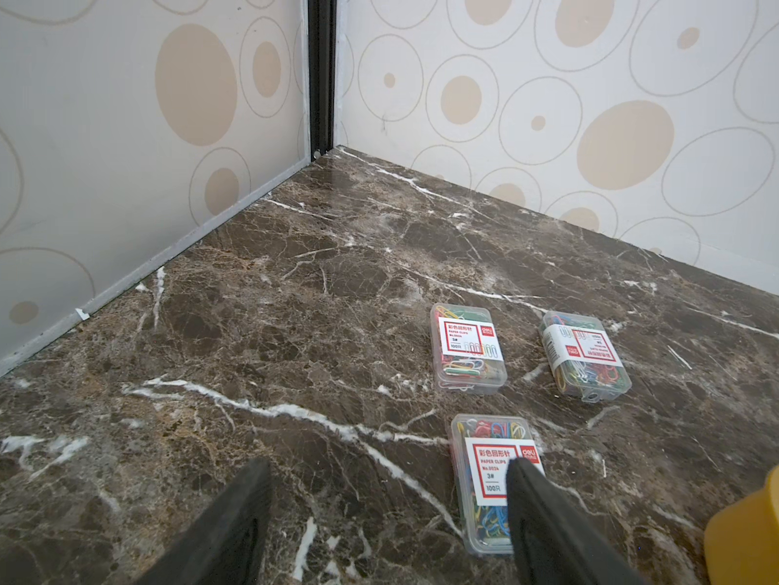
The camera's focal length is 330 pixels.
On the wrist cam picture, the yellow plastic tray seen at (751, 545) is away from where the fingers aim, vertically, by 98mm down.
The off-center distance of the yellow plastic tray from the gripper centerline is 190mm to the right.
